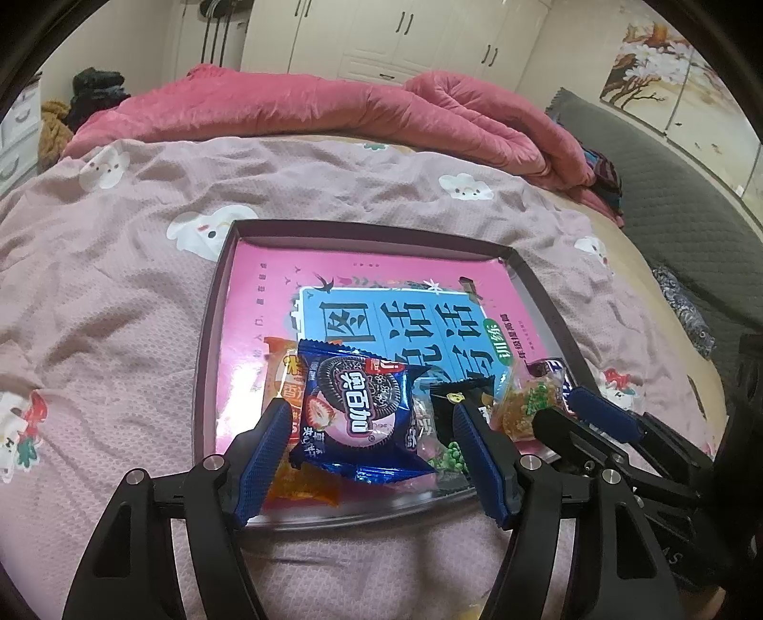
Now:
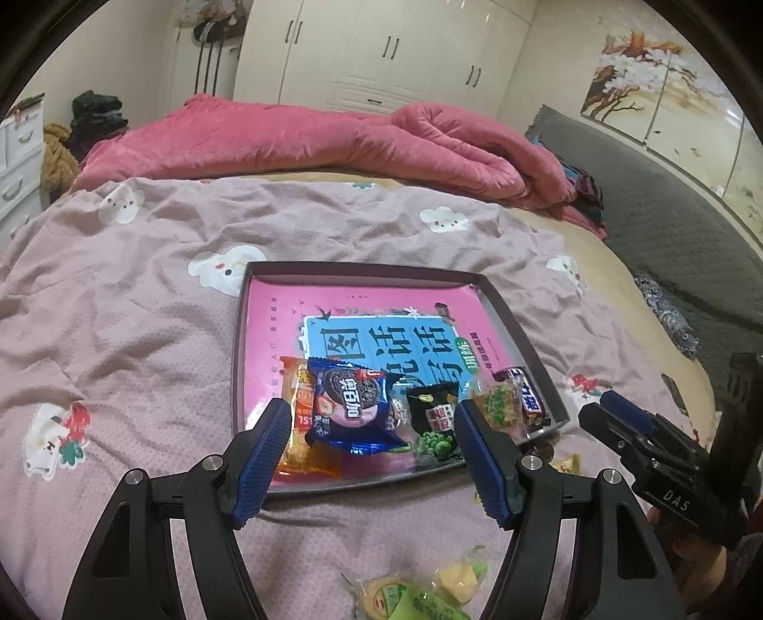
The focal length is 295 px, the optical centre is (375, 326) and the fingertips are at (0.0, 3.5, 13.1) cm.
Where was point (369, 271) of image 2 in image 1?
[382, 234]
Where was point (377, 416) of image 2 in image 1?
[395, 430]
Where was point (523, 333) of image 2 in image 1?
[560, 318]
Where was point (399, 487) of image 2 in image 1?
[417, 517]
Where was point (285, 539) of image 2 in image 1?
[266, 580]
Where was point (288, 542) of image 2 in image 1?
[269, 584]
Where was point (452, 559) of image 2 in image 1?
[475, 596]
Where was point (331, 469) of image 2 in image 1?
[327, 495]
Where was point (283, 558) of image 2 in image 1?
[265, 601]
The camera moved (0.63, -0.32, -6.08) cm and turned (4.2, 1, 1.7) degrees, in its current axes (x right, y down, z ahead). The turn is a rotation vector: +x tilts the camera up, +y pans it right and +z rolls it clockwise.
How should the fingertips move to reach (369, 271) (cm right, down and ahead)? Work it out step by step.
Same point in image 1: (382, 234)
Lens distortion: too large to triangulate
Estimated depth ~ 33.6 cm
Right of the camera = (x - centre x) * depth / focal length = (369 - 375) * 33.6 / 295 = -0.7 cm
Down from the camera = (y - centre y) * depth / focal length = (271 - 326) * 33.6 / 295 = -6.3 cm
From the fingertips = (right, down, depth) - fingertips = (-0.7, -6.3, 33.6) - (0.0, 3.5, 13.1) = (-0.7, -9.8, 20.5) cm
Would the fingertips close on that exact spot? no
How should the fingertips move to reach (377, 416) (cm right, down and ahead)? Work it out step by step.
Same point in image 1: (395, 430)
Lens distortion: small
With the camera's turn undone = (395, 430) rotated by (-4.2, -1, -1.7) degrees = (394, 454)
Parallax in y = 454 - 416 = 38 px
Pixels from centre = 454 - 326 = 128 px
Depth = (focal length * move down - pixels from centre * move ahead) / parallax = (295 * (-0.32) - 128 * (-6.08)) / 38 = (-94.4 - (-778.24)) / 38 = 683.84 / 38 = 18.0 cm
Right of the camera ~ 0.1 cm
Down from the camera ~ 5.7 cm
From the fingertips = (right, down, depth) - fingertips = (0.1, 5.7, 18.0) - (0.0, 3.5, 13.1) = (0.1, 2.2, 4.9) cm
Would the fingertips close on that exact spot? no
